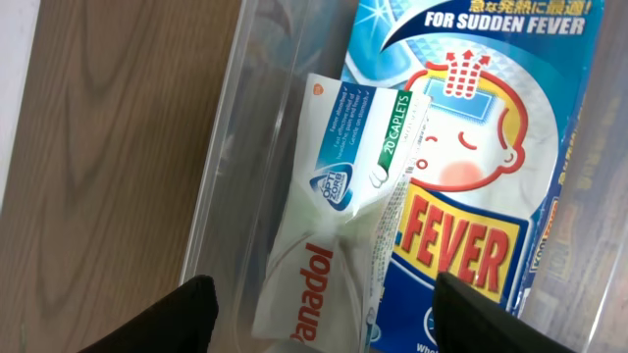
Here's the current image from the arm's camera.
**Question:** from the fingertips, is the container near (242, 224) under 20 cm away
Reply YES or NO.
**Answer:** YES.

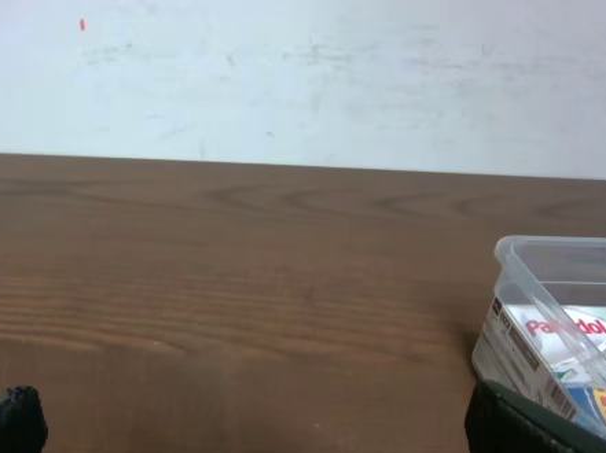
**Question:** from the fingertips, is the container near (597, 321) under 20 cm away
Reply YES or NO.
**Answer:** NO.

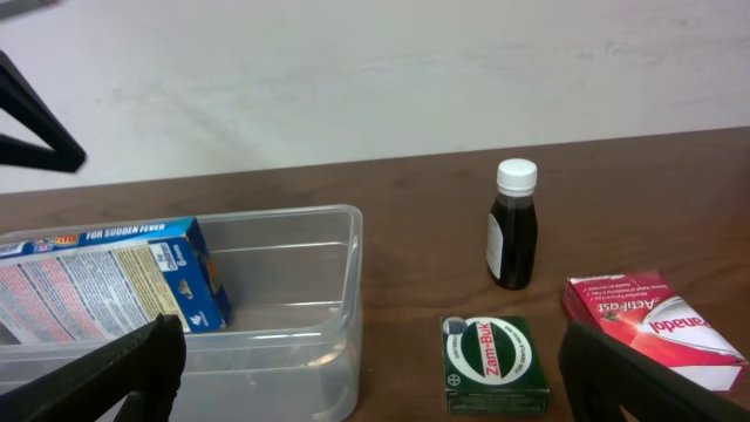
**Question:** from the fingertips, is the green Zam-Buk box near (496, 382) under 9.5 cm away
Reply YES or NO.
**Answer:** NO.

